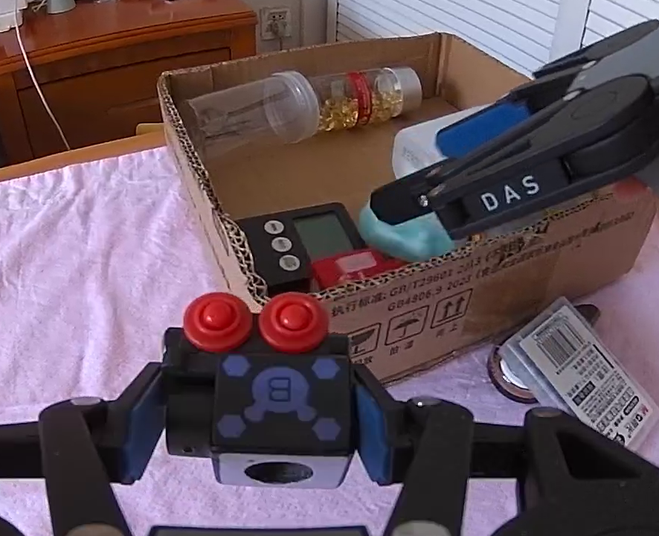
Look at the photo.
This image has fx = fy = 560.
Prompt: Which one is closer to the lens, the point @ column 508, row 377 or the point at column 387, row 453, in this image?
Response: the point at column 387, row 453

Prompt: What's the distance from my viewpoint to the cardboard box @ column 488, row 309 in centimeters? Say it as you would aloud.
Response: twenty-six centimetres

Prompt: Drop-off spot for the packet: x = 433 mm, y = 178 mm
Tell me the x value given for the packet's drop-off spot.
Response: The x value for the drop-off spot is 433 mm.

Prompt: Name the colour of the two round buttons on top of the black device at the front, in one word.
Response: Red

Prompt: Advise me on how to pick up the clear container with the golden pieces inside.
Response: Grip it gently around its middle and keep it steady so the lid stays on and nothing spills.

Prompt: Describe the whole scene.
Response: An open carton holding a few assorted items sits on a cloth-covered surface, with a robotic gripper reaching over it. A flat packet with a barcode lies outside the carton, and wooden furniture and a wall socket are visible behind.

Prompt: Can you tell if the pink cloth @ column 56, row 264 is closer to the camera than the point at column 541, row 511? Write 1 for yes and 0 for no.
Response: 0

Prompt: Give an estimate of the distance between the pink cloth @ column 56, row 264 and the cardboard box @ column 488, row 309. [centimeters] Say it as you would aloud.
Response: twenty-five centimetres

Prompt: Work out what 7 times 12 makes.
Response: It makes 84

